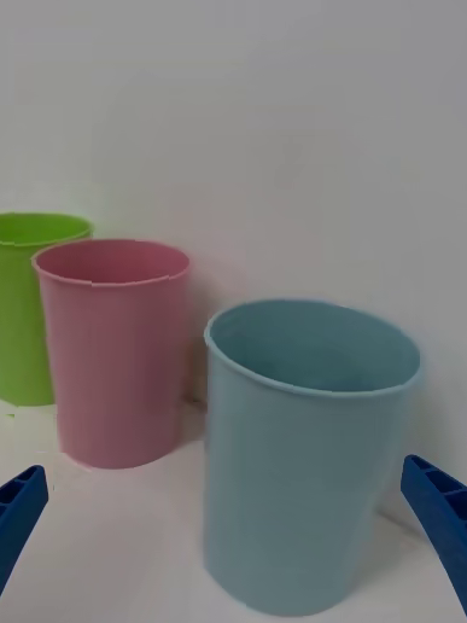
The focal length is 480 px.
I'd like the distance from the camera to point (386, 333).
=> Approximately 39.6 centimetres.
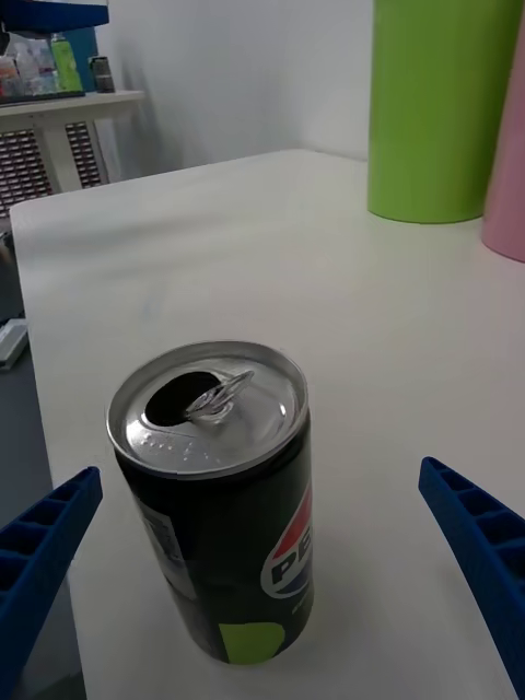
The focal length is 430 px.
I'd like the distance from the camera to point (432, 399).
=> Approximately 25.3 centimetres.
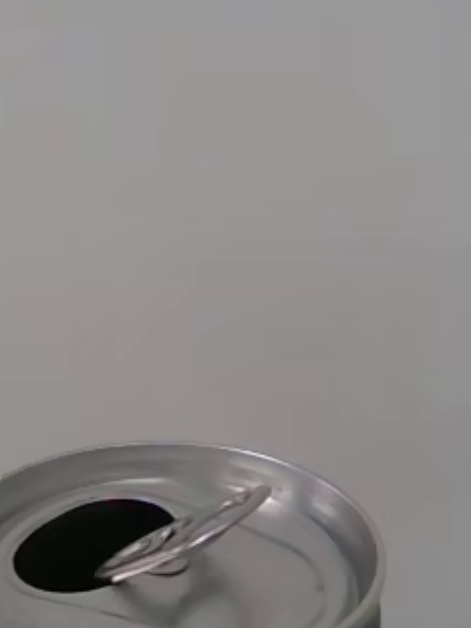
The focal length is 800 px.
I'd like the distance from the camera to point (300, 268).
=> Approximately 41.6 centimetres.
